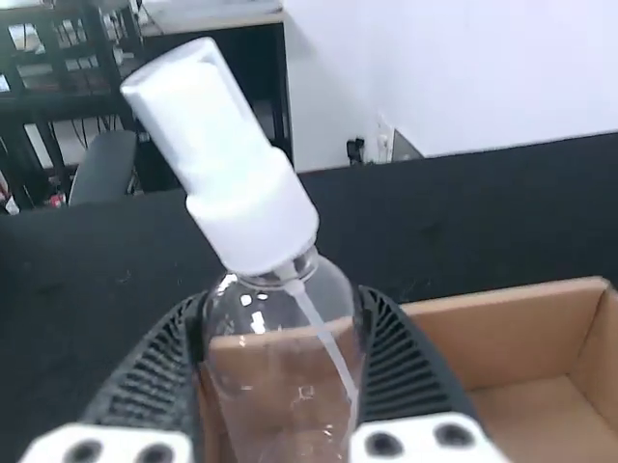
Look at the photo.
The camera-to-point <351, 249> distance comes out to 272 mm.
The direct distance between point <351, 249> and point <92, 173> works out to 481 mm.
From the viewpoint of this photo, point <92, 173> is 615 mm away.
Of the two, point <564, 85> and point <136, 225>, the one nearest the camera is point <136, 225>.
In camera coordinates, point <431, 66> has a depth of 983 mm.
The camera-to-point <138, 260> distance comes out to 275 mm.
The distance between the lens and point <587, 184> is 294 mm.
